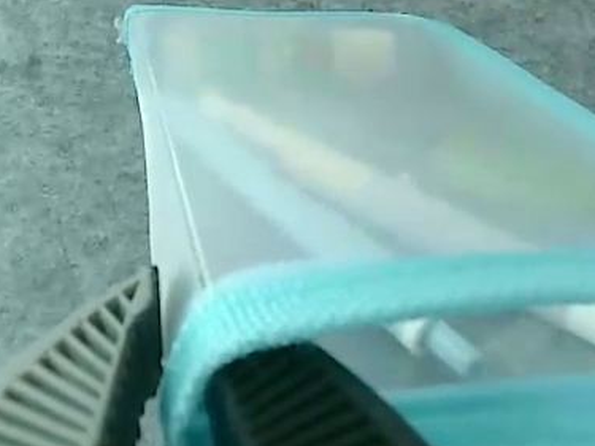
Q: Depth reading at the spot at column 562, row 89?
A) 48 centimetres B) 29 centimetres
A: B
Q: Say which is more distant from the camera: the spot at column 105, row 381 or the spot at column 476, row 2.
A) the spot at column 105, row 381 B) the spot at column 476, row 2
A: B
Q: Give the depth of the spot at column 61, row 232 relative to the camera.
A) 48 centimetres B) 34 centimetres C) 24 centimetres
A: C
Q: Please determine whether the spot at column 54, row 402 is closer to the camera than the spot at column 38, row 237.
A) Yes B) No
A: A
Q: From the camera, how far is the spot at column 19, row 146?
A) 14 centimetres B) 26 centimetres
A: B
